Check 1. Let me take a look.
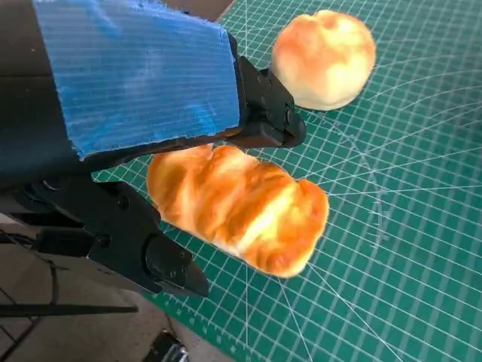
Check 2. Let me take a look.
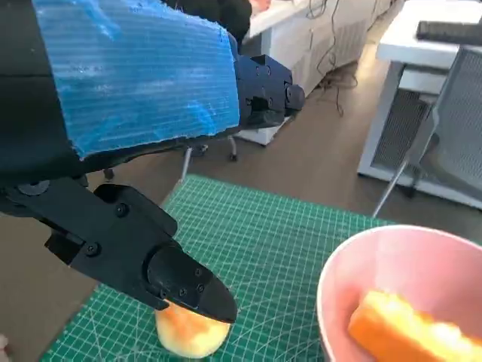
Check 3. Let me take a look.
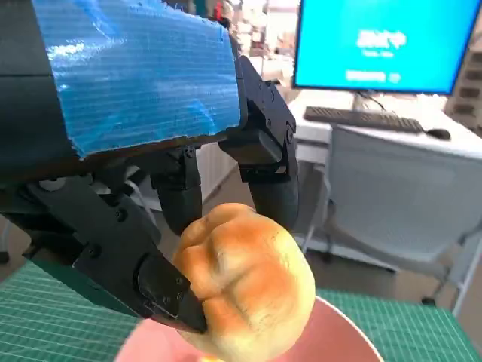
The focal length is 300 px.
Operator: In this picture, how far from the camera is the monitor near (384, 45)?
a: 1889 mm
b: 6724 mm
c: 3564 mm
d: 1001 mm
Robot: d
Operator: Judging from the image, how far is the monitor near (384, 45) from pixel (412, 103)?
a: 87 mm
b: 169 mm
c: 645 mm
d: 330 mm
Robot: c
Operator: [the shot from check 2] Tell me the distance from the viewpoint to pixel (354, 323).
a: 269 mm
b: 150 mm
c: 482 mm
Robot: a
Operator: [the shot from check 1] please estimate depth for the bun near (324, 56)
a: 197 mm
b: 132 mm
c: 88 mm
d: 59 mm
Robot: a
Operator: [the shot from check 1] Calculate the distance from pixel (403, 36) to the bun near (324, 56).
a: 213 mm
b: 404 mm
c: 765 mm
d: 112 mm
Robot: d
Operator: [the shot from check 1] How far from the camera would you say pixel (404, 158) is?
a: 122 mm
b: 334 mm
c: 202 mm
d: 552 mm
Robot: c
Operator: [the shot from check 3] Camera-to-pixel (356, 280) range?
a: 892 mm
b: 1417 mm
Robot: b
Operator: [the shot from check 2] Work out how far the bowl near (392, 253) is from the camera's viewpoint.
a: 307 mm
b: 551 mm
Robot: a
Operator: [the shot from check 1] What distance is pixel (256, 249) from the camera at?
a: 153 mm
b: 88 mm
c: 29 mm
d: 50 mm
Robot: a
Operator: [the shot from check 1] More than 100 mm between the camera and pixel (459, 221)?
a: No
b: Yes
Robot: b
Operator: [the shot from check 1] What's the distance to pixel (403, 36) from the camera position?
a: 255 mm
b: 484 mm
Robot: a
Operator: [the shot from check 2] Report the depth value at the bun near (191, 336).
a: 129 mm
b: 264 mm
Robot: b
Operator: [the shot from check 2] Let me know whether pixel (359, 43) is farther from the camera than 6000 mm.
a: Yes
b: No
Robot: b
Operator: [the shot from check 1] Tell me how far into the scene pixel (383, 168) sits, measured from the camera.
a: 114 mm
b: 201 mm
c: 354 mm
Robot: b
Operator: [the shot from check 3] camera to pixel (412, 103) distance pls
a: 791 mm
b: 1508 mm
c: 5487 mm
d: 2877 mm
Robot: b
